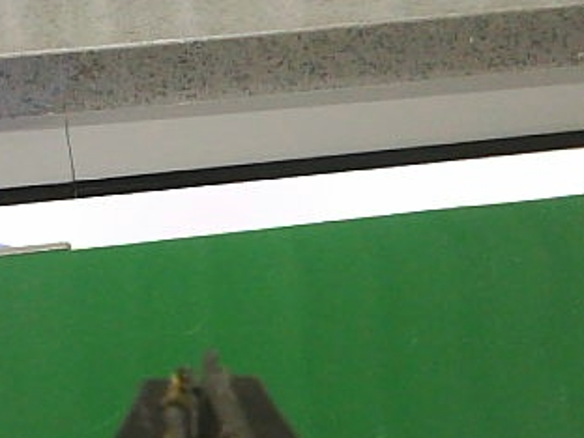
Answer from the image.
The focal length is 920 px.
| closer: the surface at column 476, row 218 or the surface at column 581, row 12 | The surface at column 476, row 218 |
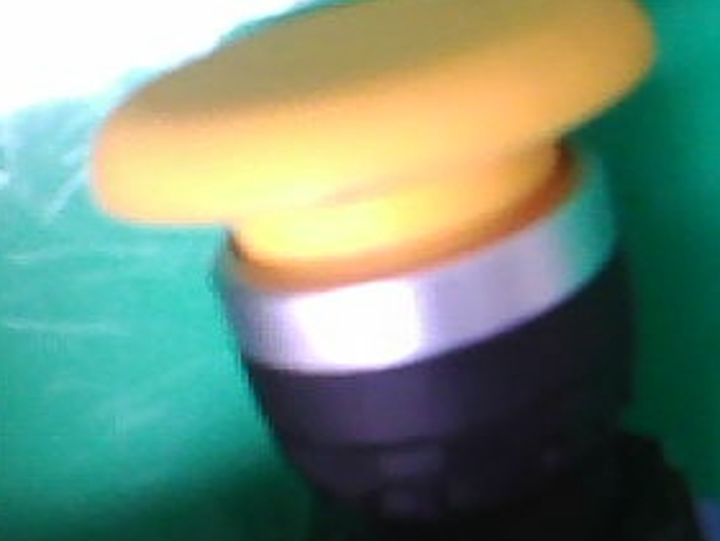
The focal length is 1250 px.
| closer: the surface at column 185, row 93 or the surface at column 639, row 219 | The surface at column 185, row 93 |
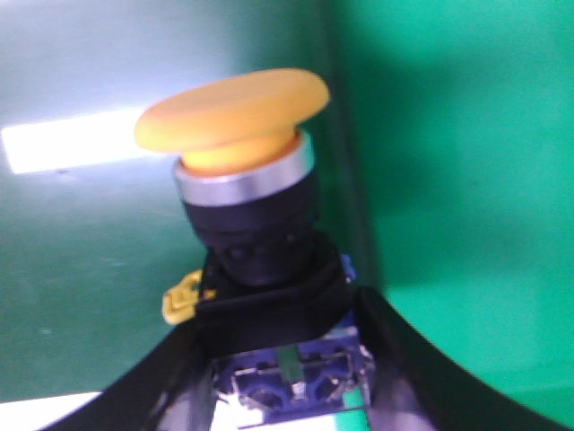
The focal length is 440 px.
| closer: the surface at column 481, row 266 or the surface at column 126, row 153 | The surface at column 126, row 153 |
